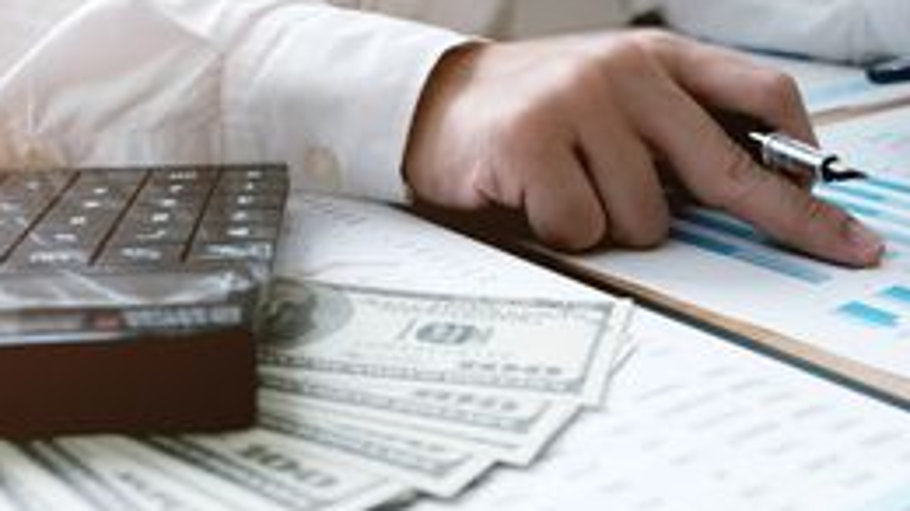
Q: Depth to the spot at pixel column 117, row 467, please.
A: 15.5 inches
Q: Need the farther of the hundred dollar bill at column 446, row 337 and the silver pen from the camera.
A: the silver pen
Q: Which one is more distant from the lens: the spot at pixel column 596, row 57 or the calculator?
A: the spot at pixel column 596, row 57
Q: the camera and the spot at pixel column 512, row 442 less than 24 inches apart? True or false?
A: true
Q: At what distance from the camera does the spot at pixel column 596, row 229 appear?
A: 21.4 inches
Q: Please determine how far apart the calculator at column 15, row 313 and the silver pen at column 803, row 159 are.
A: 10.0 inches
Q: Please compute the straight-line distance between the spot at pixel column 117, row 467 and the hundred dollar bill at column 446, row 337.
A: 3.9 inches
